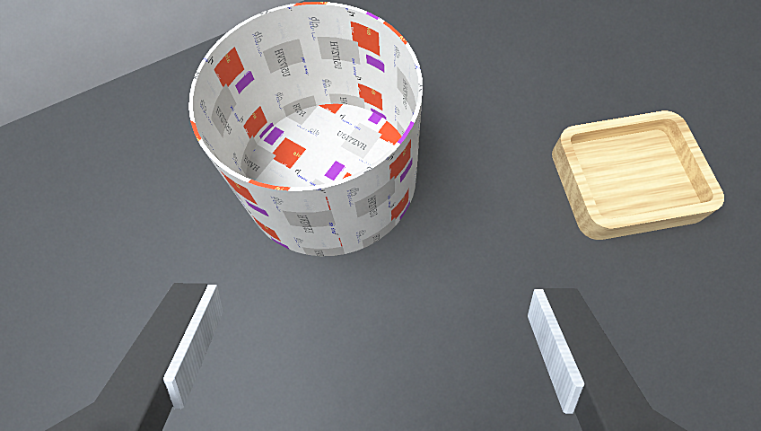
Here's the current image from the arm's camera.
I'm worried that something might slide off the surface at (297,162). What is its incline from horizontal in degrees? 0
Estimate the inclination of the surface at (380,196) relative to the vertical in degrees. 0
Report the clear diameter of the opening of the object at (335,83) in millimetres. 112
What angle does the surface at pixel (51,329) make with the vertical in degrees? 90
